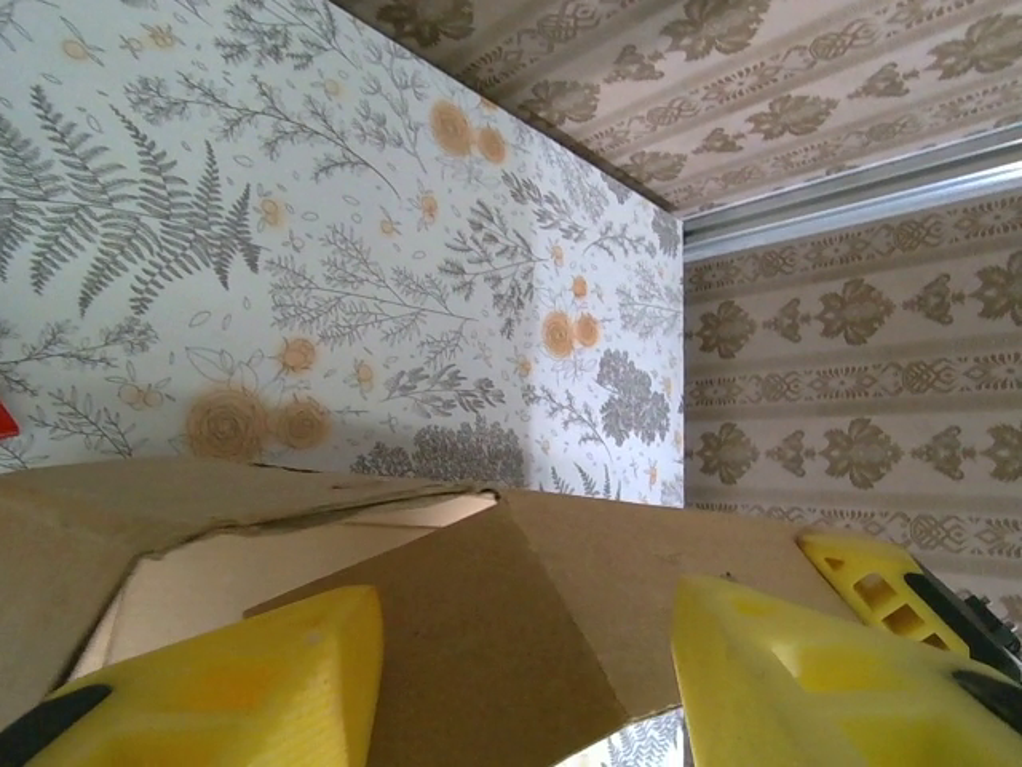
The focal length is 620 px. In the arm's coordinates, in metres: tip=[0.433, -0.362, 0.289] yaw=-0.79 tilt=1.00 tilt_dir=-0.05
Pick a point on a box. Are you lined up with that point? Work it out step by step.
Box: pixel (527, 600)
Where the gripper would land if it went straight down: (462, 601)
Gap right in the picture ~ 0.009 m
Gap up in the picture ~ 0.001 m
Picture right, in the arm's axes = (cos(yaw), sin(yaw)) = (cos(-0.79), sin(-0.79)) = (0.704, -0.710)
Picture up, in the arm's axes = (-sin(yaw), cos(yaw)) = (0.710, 0.704)
Move = gap right * picture right + gap up * picture up = 0.009 * (0.704, -0.710) + 0.001 * (0.710, 0.704) = (0.007, -0.006) m
Target = tip + move = (0.433, -0.362) + (0.007, -0.006) = (0.440, -0.368) m
Distance to move = sqrt(0.007**2 + (-0.006)**2) = 0.009 m
Lined up (within 0.02 m)? 0.009 < 0.02, so yes
